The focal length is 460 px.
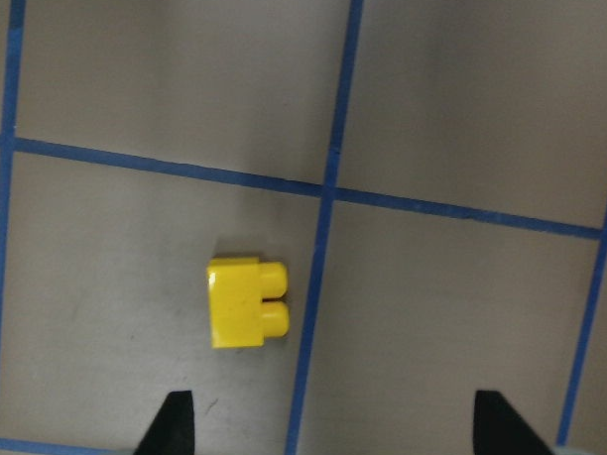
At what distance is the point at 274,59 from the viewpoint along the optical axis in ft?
1.13

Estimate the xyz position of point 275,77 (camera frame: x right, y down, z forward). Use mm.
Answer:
(-21, -112, 345)

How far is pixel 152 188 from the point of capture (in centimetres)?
34.5

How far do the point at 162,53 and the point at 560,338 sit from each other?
398mm

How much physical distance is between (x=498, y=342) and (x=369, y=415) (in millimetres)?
126

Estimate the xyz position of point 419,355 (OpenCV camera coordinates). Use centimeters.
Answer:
(9.6, 10.7, 38.4)

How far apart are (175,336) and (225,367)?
0.05 metres

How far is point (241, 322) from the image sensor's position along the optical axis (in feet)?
1.09

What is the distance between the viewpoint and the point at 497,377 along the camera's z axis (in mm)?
393

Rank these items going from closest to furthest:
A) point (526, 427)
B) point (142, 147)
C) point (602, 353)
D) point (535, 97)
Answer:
point (526, 427) < point (142, 147) < point (535, 97) < point (602, 353)

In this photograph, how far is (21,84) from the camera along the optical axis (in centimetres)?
32.7

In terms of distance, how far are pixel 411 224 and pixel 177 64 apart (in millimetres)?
215

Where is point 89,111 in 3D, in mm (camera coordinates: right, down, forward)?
(-155, -84, 334)

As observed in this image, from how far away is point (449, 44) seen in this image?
356 millimetres

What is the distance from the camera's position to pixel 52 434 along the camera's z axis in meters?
0.36

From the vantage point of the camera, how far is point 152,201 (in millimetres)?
346

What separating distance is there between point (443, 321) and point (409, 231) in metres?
0.08

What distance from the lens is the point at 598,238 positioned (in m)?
0.39

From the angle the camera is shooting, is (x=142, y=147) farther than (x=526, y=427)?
Yes

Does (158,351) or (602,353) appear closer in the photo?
(158,351)

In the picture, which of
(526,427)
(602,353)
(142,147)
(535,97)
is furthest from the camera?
(602,353)

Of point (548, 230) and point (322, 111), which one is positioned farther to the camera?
point (548, 230)
